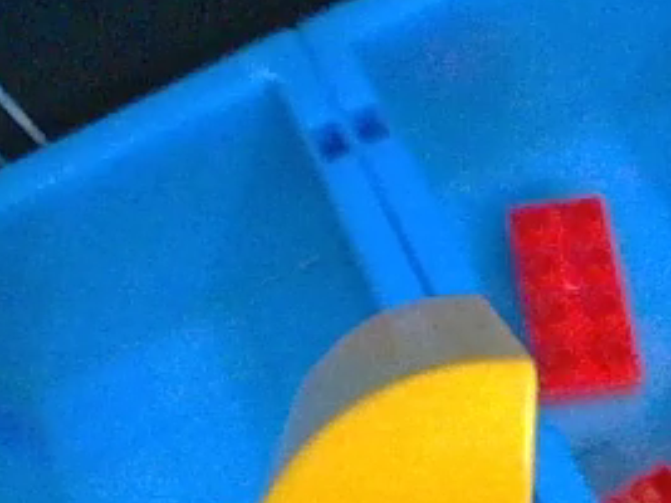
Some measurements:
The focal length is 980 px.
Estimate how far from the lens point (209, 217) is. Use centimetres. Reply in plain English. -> Close to 29.7 centimetres.
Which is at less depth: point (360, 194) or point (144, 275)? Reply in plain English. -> The nearer one is point (360, 194).
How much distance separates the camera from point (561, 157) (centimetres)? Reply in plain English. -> It's roughly 34.9 centimetres from the lens.
